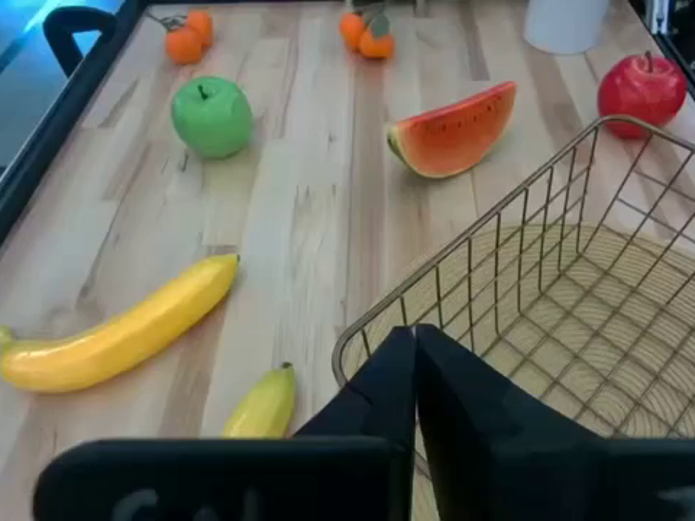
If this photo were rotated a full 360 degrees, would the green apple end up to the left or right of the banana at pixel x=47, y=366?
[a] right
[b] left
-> a
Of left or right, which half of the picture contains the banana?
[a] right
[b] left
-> b
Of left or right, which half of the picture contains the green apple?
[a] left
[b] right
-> a
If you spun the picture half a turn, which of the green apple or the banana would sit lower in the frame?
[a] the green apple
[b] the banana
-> a
